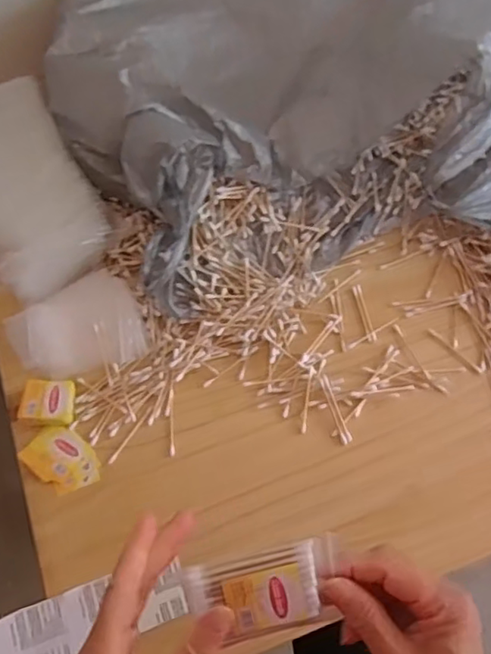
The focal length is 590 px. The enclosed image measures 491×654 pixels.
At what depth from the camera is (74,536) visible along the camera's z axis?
560 millimetres

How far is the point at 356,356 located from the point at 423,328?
83 millimetres

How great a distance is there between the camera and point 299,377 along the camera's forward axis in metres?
0.607

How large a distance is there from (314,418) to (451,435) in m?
0.140

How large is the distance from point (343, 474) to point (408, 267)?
0.818ft

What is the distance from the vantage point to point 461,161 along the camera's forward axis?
2.019 feet

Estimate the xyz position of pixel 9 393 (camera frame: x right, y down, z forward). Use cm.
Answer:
(-23.9, 6.9, 61.3)

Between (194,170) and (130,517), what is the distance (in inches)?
14.09

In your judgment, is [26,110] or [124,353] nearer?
[124,353]

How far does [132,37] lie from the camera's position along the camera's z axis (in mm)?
702

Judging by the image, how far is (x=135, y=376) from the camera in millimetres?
616

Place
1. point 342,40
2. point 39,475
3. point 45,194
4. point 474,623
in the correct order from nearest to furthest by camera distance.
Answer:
point 474,623 < point 39,475 < point 45,194 < point 342,40

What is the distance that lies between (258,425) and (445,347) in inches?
8.58

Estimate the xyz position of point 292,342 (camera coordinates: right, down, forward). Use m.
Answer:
(0.050, 0.017, 0.632)

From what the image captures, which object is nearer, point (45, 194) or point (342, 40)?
point (45, 194)

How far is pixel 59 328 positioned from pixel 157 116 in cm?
23.7

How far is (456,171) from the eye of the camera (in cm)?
61.5

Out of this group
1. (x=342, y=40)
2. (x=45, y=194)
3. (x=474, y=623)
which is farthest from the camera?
(x=342, y=40)

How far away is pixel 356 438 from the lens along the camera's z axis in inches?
23.02

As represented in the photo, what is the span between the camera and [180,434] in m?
0.595

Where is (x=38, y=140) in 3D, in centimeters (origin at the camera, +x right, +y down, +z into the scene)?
(-22.6, -20.3, 67.6)

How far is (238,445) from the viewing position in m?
0.595

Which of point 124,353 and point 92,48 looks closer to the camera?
point 124,353
